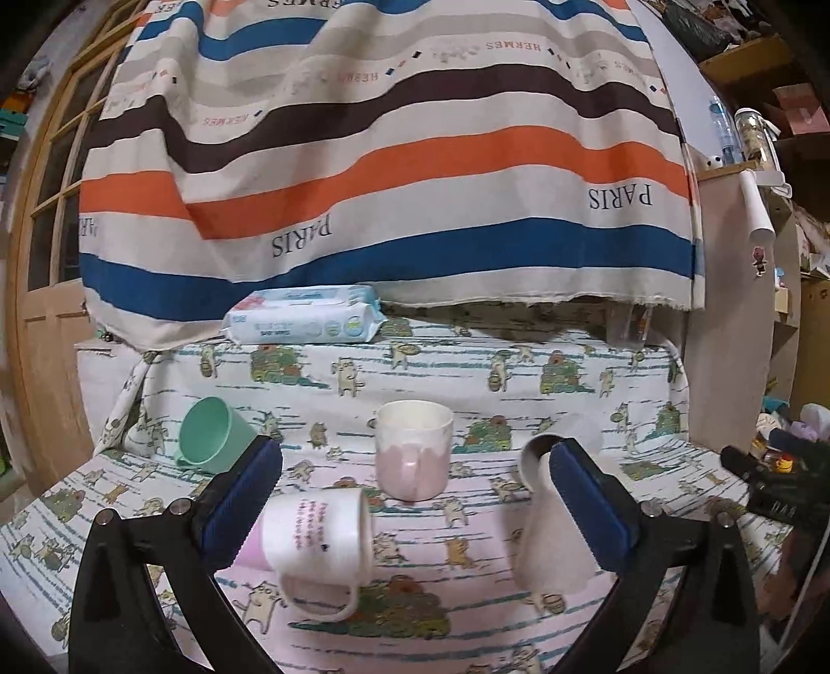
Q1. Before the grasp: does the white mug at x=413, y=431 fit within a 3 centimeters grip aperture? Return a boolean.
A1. False

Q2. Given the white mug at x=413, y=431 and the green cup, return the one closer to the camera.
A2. The white mug.

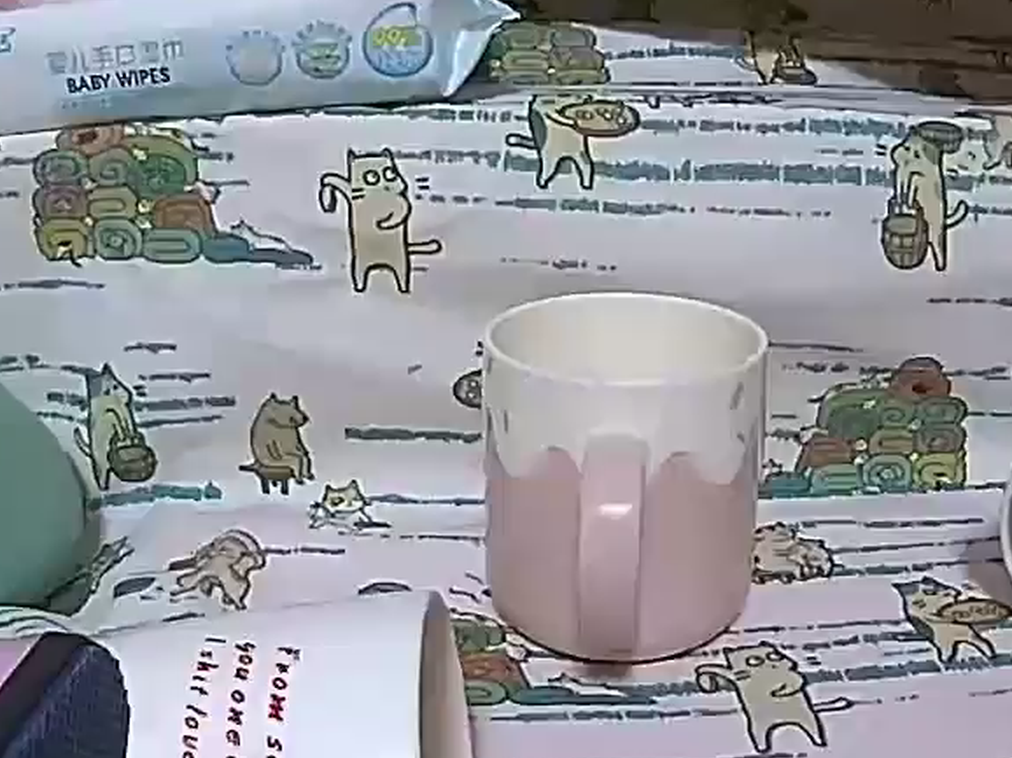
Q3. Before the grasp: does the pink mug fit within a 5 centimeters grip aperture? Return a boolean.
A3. False

